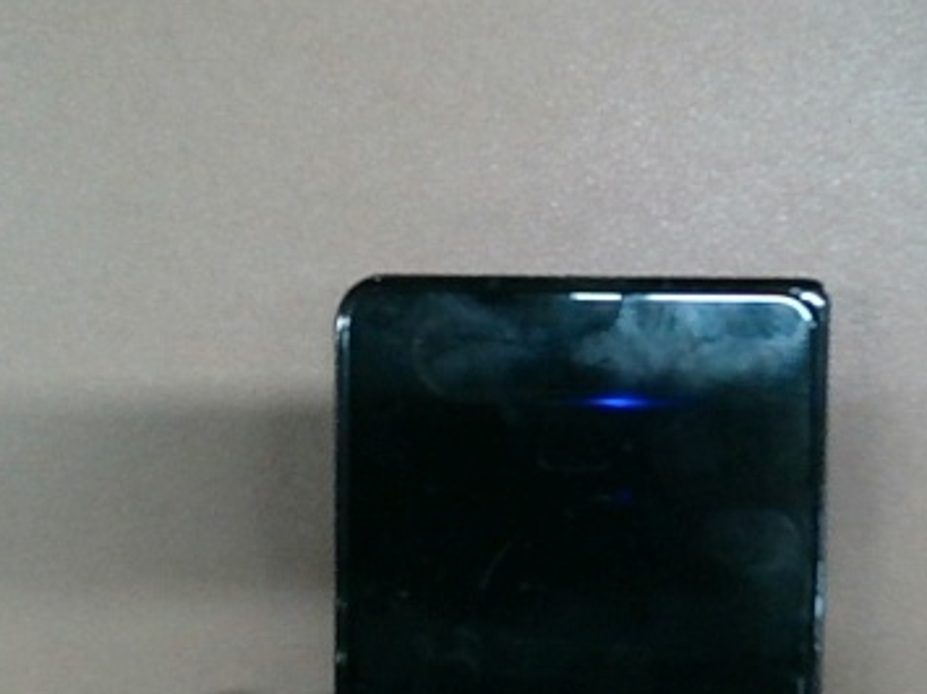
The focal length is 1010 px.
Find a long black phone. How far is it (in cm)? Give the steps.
Position in the image: (578, 632)
Endpoints: (335, 637), (821, 637)
Apparent span = 821 - 335 = 486 px
Real span ≈ 6.7 cm
Distance from the camera = focal length * real span / apparent span = 1010 * 6.7 / 486 = 13.9 cm
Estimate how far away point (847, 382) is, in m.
0.154
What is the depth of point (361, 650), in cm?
14.0
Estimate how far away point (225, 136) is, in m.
0.156
